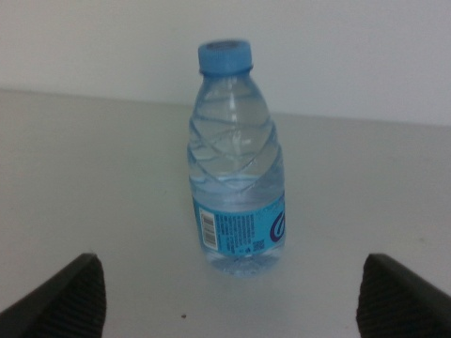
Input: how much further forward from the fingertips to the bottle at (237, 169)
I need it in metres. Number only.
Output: 0.148
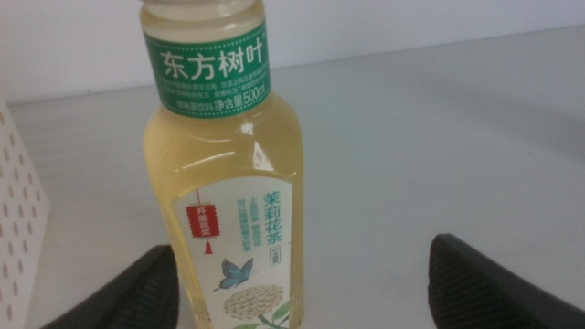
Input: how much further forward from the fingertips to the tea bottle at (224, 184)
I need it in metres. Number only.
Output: 0.033
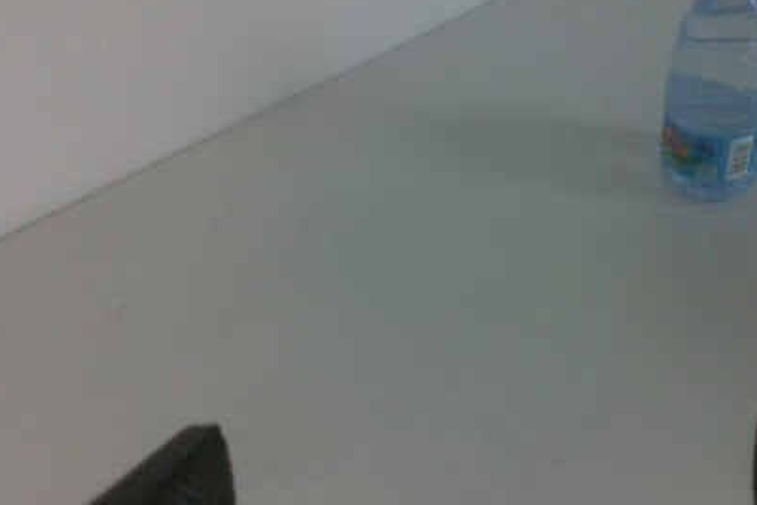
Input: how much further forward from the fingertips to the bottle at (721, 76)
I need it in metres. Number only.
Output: 0.383
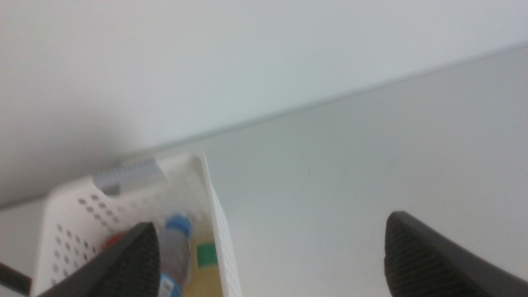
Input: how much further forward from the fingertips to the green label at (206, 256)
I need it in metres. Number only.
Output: 0.279
